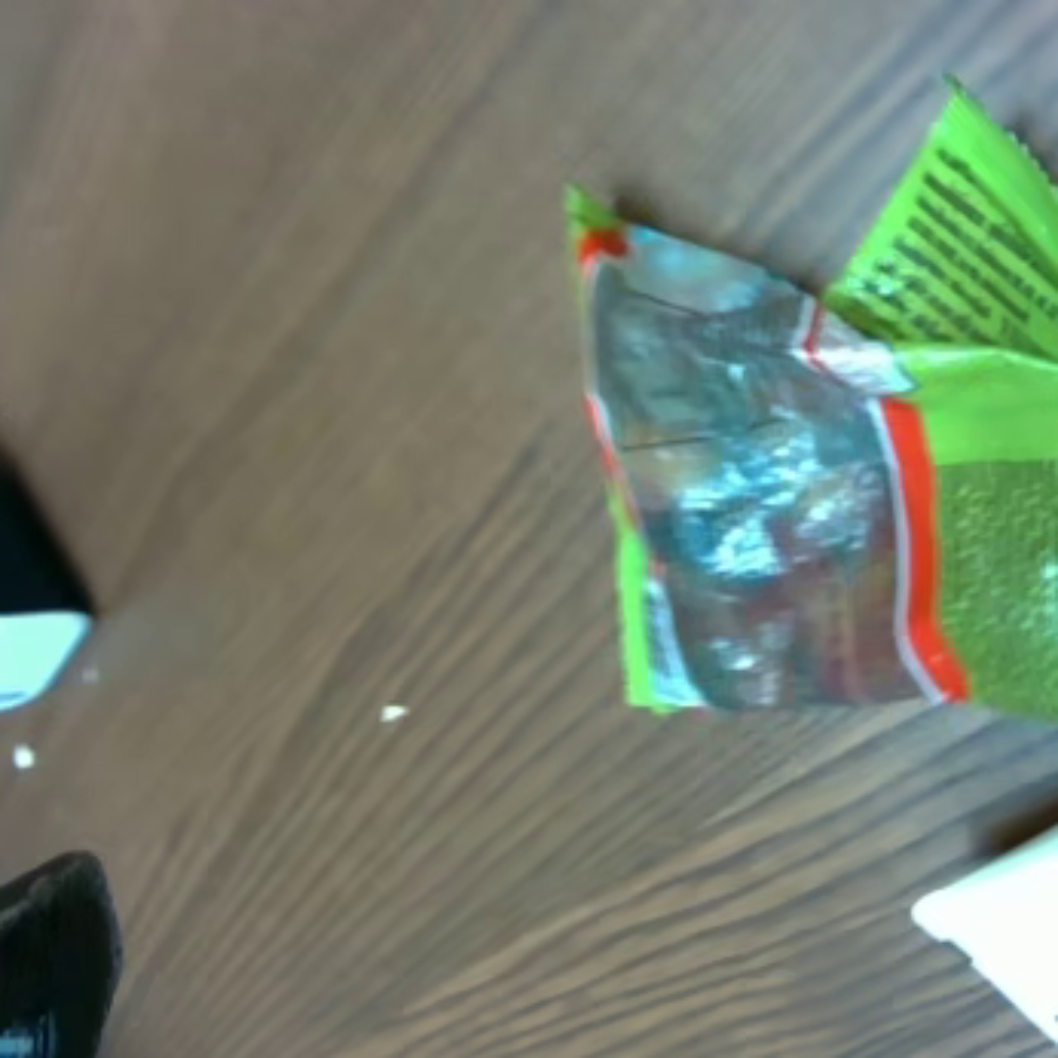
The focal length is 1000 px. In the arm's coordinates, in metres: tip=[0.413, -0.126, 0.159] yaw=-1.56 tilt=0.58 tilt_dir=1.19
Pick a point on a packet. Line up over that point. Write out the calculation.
Packet: pixel (928, 475)
Going straight down, the gripper lands at: (940, 583)
Offset right in the picture ≈ -0.006 m
Offset up in the picture ≈ 0.023 m
Picture right, in the arm's axes = (cos(yaw), sin(yaw)) = (cos(-1.56), sin(-1.56)) = (0.011, -1.000)
Picture up, in the arm's axes = (-sin(yaw), cos(yaw)) = (1.000, 0.011)
Move = offset right × picture right + offset up × picture up = -0.006 × (0.011, -1.000) + 0.023 × (1.000, 0.011) = (0.023, 0.006) m
Goal = tip + move = (0.413, -0.126) + (0.023, 0.006) = (0.436, -0.120) m
Distance to move = √(0.023² + 0.006²) = 0.024 m
Lined up before the move (within 0.02 m)? 0.024 ≥ 0.02, so no
